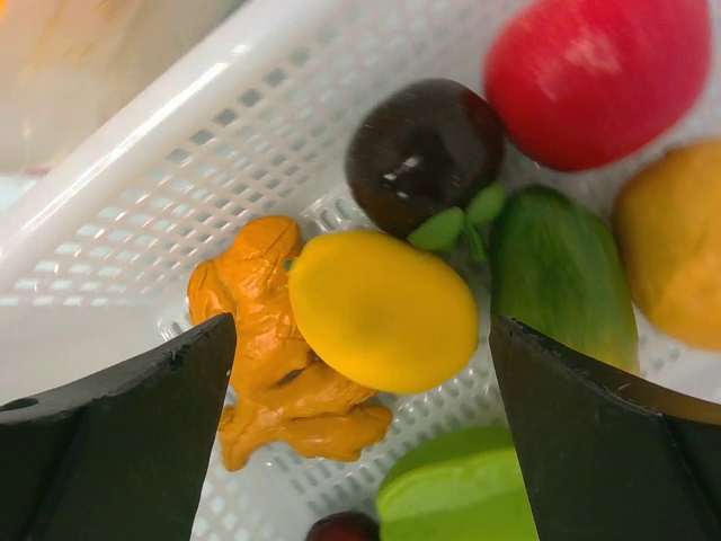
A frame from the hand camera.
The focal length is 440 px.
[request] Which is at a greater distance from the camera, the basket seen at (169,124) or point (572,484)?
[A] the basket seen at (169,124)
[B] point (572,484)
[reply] A
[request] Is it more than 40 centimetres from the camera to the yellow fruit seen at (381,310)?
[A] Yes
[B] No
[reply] B
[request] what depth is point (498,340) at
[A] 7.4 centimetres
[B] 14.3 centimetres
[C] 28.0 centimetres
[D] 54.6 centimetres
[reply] B
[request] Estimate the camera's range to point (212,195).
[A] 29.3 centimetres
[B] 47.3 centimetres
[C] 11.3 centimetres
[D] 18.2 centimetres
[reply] D
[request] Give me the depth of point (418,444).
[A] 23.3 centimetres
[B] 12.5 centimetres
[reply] A
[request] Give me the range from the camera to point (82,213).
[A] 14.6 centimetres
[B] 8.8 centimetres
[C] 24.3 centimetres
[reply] A
